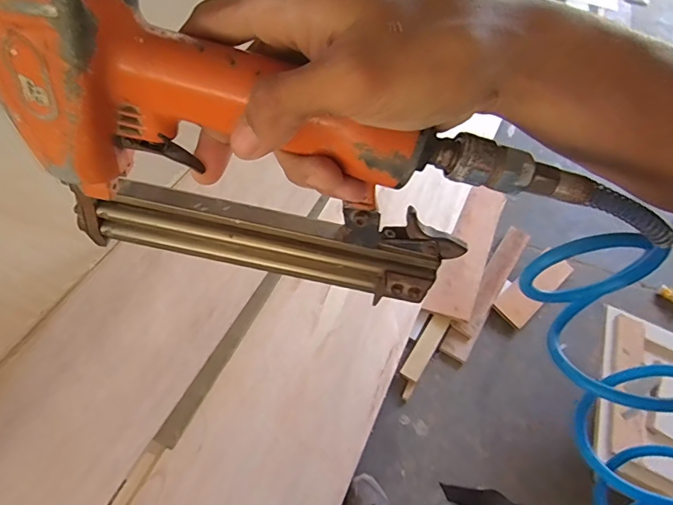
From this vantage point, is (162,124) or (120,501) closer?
(162,124)

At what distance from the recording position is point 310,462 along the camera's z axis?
1116 millimetres

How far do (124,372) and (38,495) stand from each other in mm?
115

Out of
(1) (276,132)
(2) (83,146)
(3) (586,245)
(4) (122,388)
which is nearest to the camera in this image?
(1) (276,132)

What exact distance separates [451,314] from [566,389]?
1.397 ft

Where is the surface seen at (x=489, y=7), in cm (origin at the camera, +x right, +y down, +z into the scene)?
(5.5, -8.9, 16.9)

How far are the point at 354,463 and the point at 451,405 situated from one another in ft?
1.22

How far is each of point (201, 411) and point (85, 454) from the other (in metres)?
0.39

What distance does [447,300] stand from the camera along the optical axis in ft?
5.31

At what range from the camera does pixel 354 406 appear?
1294 mm

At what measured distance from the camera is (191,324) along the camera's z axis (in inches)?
20.73

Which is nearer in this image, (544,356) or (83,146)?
(83,146)

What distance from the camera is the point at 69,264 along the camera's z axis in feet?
0.91

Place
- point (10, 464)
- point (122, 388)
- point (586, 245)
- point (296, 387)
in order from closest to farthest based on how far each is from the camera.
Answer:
point (586, 245), point (10, 464), point (122, 388), point (296, 387)

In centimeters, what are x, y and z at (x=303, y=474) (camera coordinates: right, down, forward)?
(-8.2, 52.3, 108.6)

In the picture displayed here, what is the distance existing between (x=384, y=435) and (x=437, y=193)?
2.964ft

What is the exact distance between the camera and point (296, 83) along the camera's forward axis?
6.57 inches

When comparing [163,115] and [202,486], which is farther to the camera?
[202,486]

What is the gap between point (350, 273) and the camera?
10.88 inches

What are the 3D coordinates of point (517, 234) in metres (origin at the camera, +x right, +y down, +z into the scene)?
(0.677, -0.070, 1.797)

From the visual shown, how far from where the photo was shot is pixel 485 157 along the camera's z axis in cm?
21.2

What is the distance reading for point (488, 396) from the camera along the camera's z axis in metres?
1.52

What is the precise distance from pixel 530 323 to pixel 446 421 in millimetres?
450
